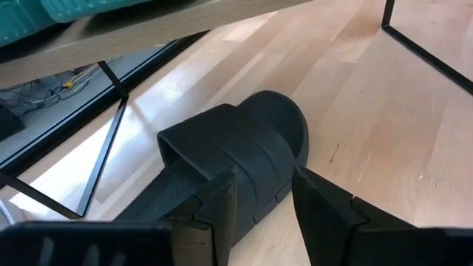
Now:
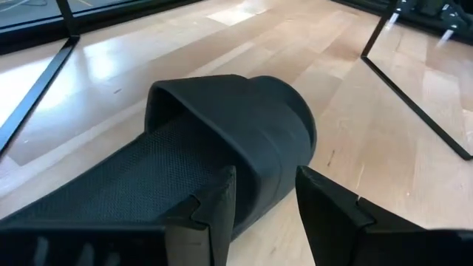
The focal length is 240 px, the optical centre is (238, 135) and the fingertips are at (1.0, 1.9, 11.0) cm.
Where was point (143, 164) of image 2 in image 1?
[167, 191]
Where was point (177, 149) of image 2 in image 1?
[189, 176]
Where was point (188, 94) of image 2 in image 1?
[177, 141]
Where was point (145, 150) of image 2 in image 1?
[167, 180]
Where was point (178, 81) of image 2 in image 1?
[173, 127]
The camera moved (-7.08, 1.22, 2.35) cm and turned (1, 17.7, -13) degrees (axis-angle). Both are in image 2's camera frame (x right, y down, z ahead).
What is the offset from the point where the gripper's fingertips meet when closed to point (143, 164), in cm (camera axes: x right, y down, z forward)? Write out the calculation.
Match in image 1: (167, 191)
Lens distortion: small
Corrected for the turn = (167, 191) rotated by (-1, -17.7, 13) degrees = (61, 175)
Disparity in x = 61 - 143 = -82 px
Pixels from centre = 61 - 238 = -177 px
Depth = (focal length * move right - pixels from centre * move ahead) / disparity = (240 * (-7.08) - (-177) * 2.35) / (-82) = (-1699.2 - (-415.95)) / (-82) = -1283.25 / (-82) = 15.6 cm
Right of the camera = (x - centre x) * depth / focal length = (143 - 238) * 15.6 / 240 = -6.2 cm
Down from the camera = (y - centre y) * depth / focal length = (164 - 135) * 15.6 / 240 = 1.9 cm
Offset = (right, down, depth) - fingertips = (-6.2, 1.9, 15.6) - (1.0, 1.9, 11.0) = (-7.2, 0.0, 4.6) cm
Would closing now pinch that exact spot? no
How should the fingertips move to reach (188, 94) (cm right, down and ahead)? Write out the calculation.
Match in image 1: (177, 141)
Lens distortion: small
Corrected for the turn = (177, 141) rotated by (-1, -17.7, 13) degrees = (89, 121)
Disparity in x = 89 - 188 = -99 px
Pixels from centre = 89 - 238 = -149 px
Depth = (focal length * move right - pixels from centre * move ahead) / disparity = (240 * (-7.08) - (-149) * 2.35) / (-99) = (-1699.2 - (-350.15)) / (-99) = -1349.05 / (-99) = 13.6 cm
Right of the camera = (x - centre x) * depth / focal length = (188 - 238) * 13.6 / 240 = -2.8 cm
Down from the camera = (y - centre y) * depth / focal length = (94 - 135) * 13.6 / 240 = -2.3 cm
Offset = (right, down, depth) - fingertips = (-2.8, -2.3, 13.6) - (1.0, 1.9, 11.0) = (-3.8, -4.2, 2.6) cm
Would closing now pinch that exact spot? no
